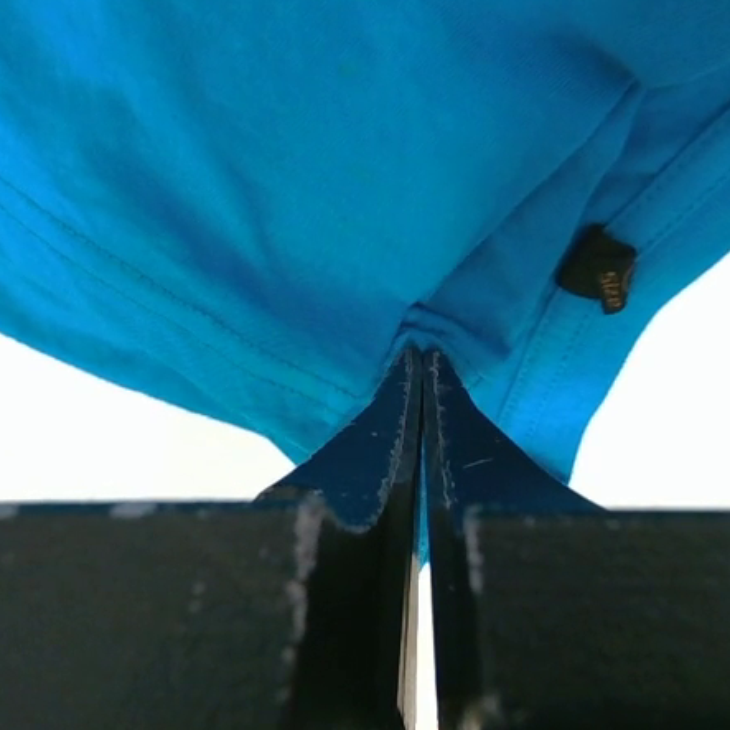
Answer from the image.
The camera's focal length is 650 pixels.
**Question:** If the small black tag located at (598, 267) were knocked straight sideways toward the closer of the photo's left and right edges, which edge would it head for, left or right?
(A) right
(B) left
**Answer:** A

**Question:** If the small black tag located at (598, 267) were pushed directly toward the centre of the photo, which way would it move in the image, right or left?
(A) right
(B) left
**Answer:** B

